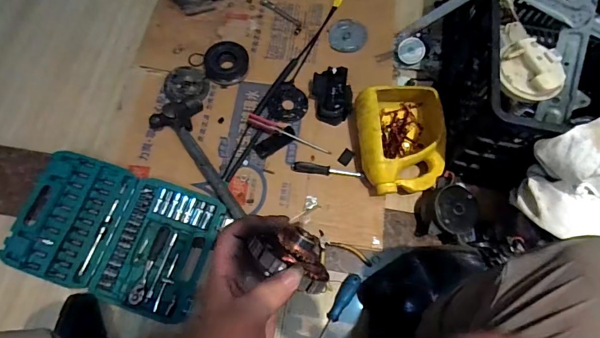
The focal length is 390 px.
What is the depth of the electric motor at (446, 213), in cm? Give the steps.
Edges: (414, 213), (479, 213)
Physical size ~ 13.4 cm
Size in the image = 479 - 414 = 65 px
Depth = focal length * physical size / size in the image = 390 * 13.4 / 65 = 80.4 cm
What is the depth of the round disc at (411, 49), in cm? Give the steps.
Edges: (396, 50), (426, 50)
Physical size ~ 7.4 cm
Size in the image = 426 - 396 = 30 px
Depth = focal length * physical size / size in the image = 390 * 7.4 / 30 = 96.2 cm
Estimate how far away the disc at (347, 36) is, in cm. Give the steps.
Edges: (328, 36), (367, 36)
Physical size ~ 10.1 cm
Size in the image = 367 - 328 = 39 px
Depth = focal length * physical size / size in the image = 390 * 10.1 / 39 = 101.0 cm
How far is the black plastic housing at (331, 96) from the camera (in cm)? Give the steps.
Edges: (331, 67), (331, 125)
Physical size ~ 13.3 cm
Size in the image = 125 - 67 = 58 px
Depth = focal length * physical size / size in the image = 390 * 13.3 / 58 = 89.4 cm
